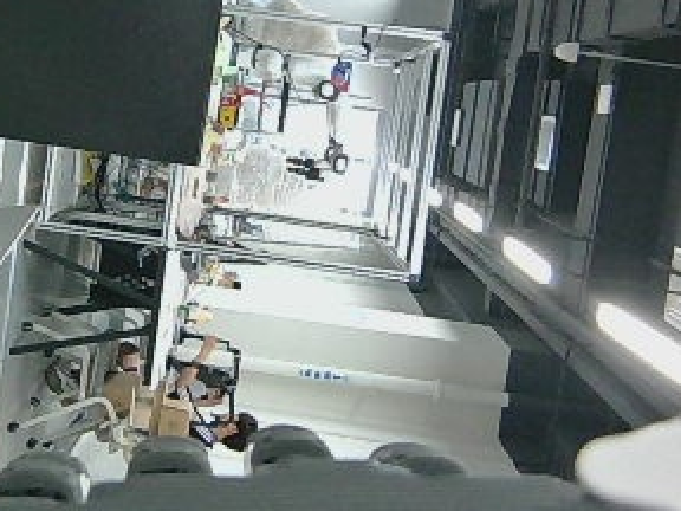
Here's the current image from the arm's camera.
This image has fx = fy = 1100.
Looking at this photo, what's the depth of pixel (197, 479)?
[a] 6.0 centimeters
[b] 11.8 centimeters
[b]
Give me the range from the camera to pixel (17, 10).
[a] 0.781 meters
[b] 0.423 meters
[a]
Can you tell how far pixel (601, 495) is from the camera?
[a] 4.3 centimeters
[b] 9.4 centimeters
[b]
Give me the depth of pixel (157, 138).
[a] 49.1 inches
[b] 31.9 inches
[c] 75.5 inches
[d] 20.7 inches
[b]
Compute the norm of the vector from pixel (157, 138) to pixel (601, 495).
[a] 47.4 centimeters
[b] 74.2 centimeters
[b]
